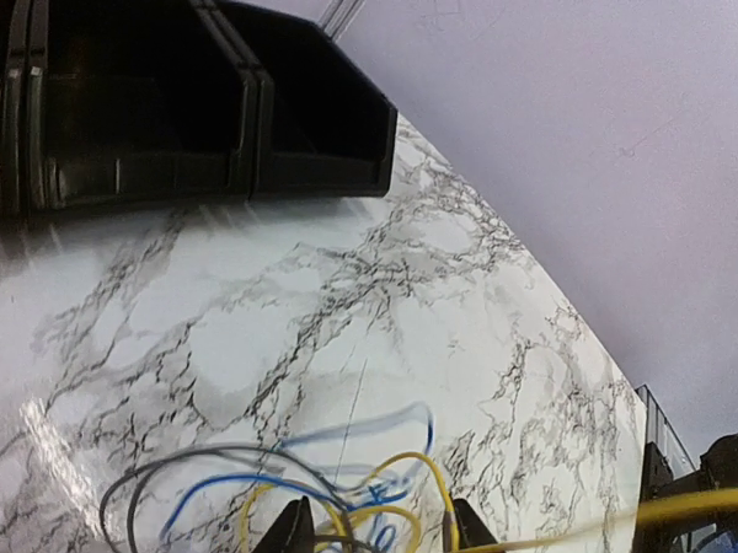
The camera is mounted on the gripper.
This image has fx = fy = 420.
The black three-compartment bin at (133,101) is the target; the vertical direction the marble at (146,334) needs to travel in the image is up.
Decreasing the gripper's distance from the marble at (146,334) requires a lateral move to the left.
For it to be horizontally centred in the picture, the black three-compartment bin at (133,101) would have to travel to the right.
